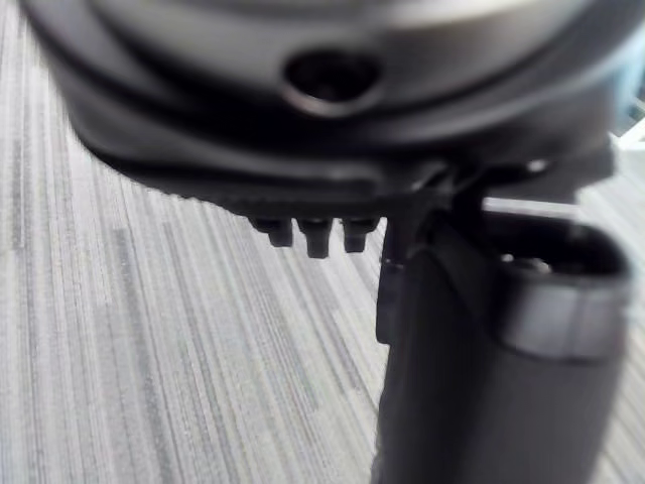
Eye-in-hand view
- If I drew a straight line from the point at (501, 362) to the point at (27, 147), how long would it be? In millimetres, please.
- The point at (501, 362) and the point at (27, 147) sit about 775 mm from each other.
- If I drew a straight line from the point at (574, 82) to the point at (51, 418), how long would it be? In millimetres, please.
- The point at (574, 82) and the point at (51, 418) sit about 552 mm from each other.
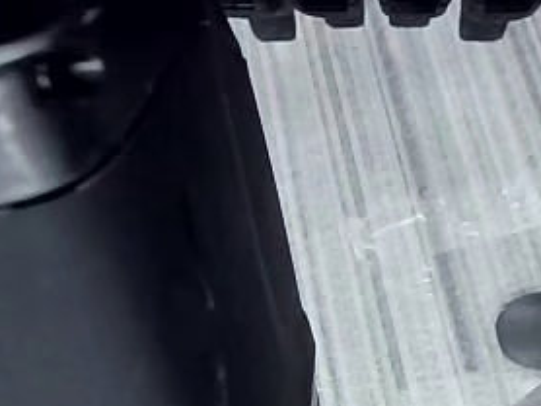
- If I drew a straight line from the point at (462, 193) to the point at (479, 368), how long would it be? In millimetres, please.
- The point at (462, 193) and the point at (479, 368) sit about 171 mm from each other.
- If I drew a straight line from the point at (485, 364) to the point at (442, 49), how long would it be? In millimetres, please.
- The point at (485, 364) and the point at (442, 49) sit about 333 mm from each other.
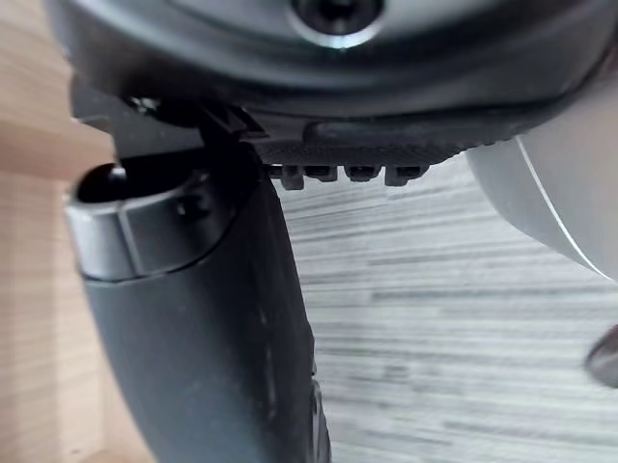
- If I drew a straight line from the point at (270, 430) to the point at (568, 199), how long would it be? In millimetres, please.
- The point at (270, 430) and the point at (568, 199) sit about 197 mm from each other.
- If I drew a straight line from the point at (431, 251) to the point at (190, 429), how long would it be? In millimetres, please.
- The point at (431, 251) and the point at (190, 429) sit about 574 mm from each other.
